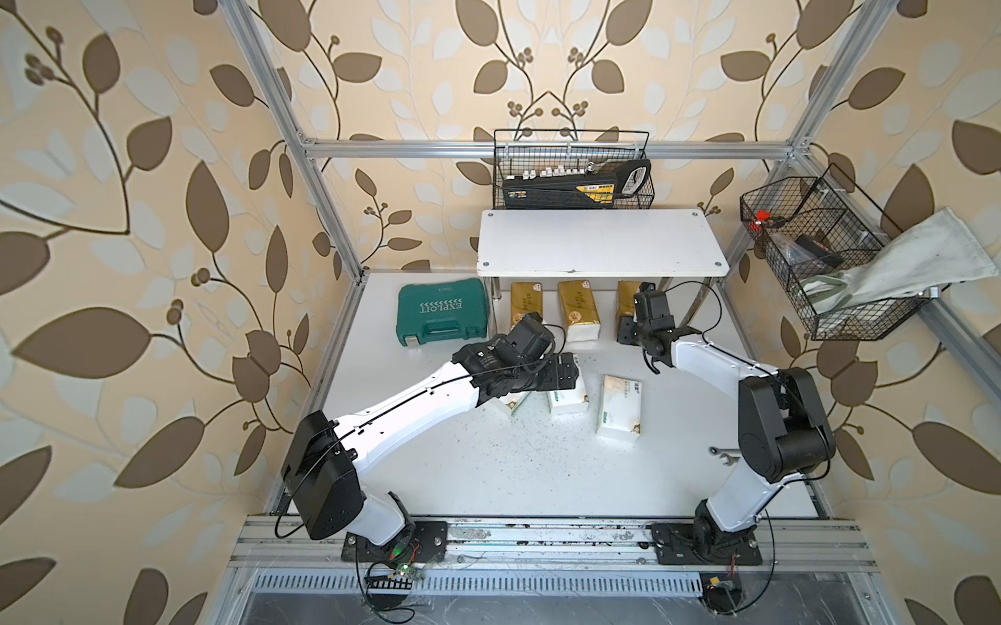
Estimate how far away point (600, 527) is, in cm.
78.5
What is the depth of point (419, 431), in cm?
48.9
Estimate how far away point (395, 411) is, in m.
0.47
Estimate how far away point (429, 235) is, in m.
1.16
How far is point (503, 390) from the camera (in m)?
0.57
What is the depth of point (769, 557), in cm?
74.4
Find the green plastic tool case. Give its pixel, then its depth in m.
(429, 312), 1.066 m
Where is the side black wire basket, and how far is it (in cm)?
(791, 228), 89.5 cm
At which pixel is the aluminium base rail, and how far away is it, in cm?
(544, 545), 76.7 cm
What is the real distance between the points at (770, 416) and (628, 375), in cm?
51.2
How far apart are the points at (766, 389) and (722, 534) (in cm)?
30.9
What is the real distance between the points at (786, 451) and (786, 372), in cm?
10.2
